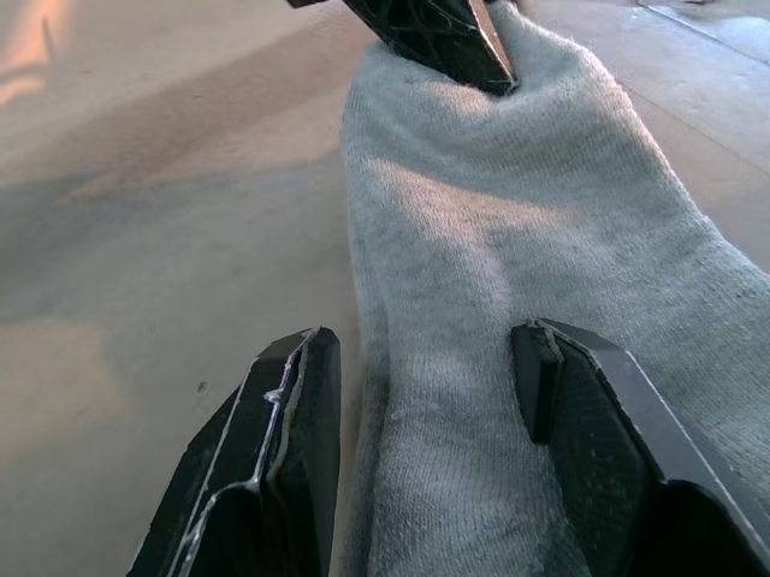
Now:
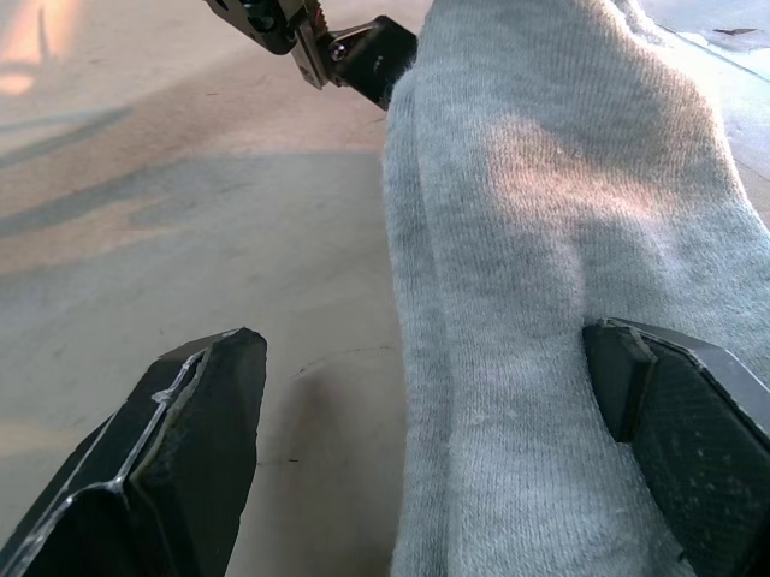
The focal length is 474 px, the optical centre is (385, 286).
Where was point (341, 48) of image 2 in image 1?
moved
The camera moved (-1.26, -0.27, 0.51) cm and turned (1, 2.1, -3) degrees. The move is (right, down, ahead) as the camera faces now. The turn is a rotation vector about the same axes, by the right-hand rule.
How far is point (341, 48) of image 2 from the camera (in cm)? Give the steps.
In image 1: it moved, so can't triangulate
Depth: about 15.9 cm
